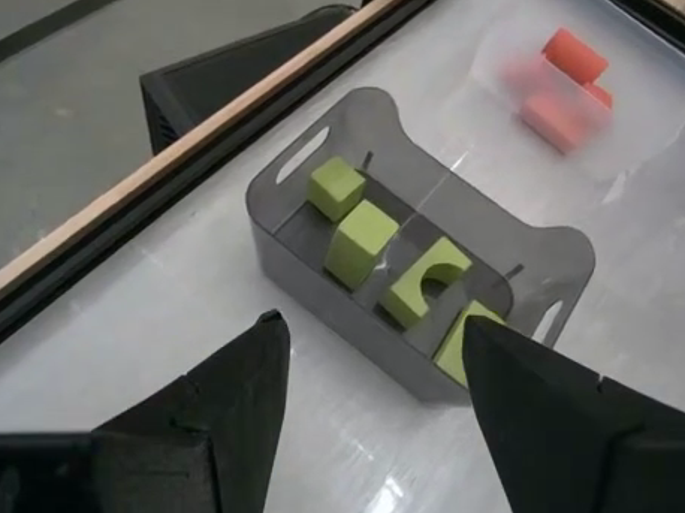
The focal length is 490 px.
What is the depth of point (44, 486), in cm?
3.6
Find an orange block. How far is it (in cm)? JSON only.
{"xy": [572, 56], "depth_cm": 46.6}
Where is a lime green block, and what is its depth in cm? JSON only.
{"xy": [365, 231], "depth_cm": 30.4}
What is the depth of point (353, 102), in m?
0.33
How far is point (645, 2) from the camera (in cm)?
54.9
